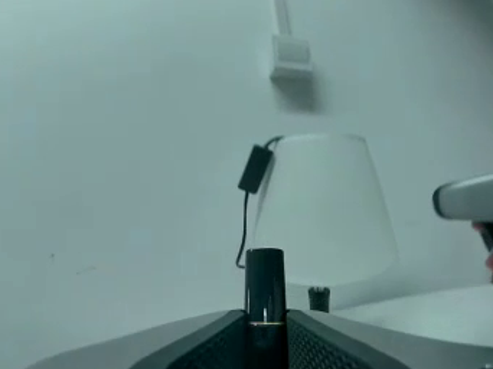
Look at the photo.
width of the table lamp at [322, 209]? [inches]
The table lamp at [322, 209]: about 6.7 in.
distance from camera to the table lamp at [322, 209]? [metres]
0.240 m.
